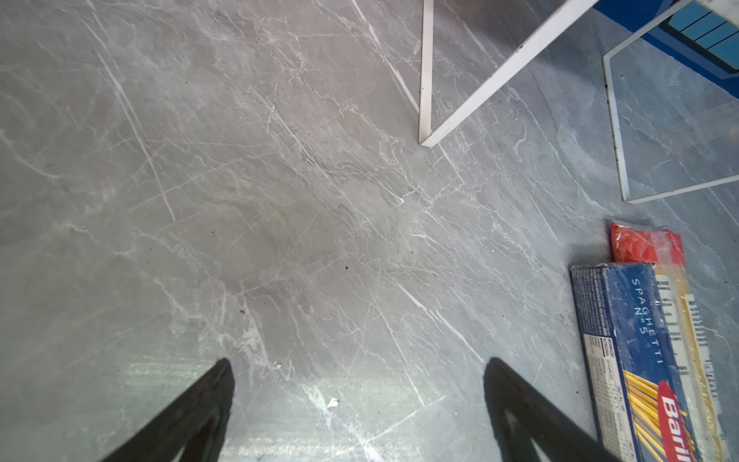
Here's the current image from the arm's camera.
depth of the Barilla pack at pixel (x=632, y=339) (m) = 0.227
shallower of the surface at (x=166, y=419) and the surface at (x=171, y=233) = surface at (x=166, y=419)
measured distance the desk at pixel (x=280, y=201) to the Barilla pack at pixel (x=632, y=339) (m) = 0.320
the surface at (x=470, y=184) depth value (m) = 0.253
which nearer the surface at (x=396, y=148) vs the surface at (x=108, y=250) = surface at (x=108, y=250)
depth of the surface at (x=84, y=42) (m) = 0.175
